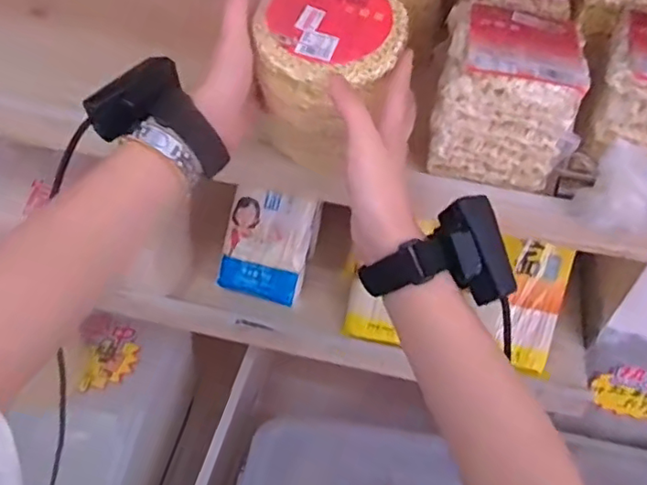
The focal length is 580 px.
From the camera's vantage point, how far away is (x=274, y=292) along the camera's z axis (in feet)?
2.453

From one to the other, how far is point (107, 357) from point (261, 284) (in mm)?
234

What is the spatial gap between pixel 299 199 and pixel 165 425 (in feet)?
1.397

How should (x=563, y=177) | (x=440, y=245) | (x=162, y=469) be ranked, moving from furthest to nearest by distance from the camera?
1. (x=162, y=469)
2. (x=563, y=177)
3. (x=440, y=245)

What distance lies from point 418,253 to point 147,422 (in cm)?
57.9

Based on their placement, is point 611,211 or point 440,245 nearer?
point 440,245

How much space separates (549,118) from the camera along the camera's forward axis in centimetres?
44.1

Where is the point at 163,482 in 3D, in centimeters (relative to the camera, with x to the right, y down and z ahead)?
(-25.1, 37.8, 93.5)

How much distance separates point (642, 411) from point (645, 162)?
1.583 ft

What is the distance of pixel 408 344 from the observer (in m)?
0.378

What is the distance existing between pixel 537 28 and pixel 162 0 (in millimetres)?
492

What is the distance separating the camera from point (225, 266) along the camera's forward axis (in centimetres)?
76.0

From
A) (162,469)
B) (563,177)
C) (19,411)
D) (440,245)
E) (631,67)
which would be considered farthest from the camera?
(162,469)

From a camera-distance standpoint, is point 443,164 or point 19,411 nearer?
point 443,164

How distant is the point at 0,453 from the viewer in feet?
0.984

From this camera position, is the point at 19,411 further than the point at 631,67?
Yes

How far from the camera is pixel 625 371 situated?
74.0 cm

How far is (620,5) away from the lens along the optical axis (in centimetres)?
52.6

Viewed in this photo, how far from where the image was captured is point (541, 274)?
0.666 meters

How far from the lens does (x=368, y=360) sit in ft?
2.425

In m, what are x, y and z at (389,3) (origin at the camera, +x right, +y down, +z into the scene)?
(0.051, -0.183, 0.437)

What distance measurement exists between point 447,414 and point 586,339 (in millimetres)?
436

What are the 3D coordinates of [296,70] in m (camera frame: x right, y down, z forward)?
(-0.019, -0.122, 0.409)
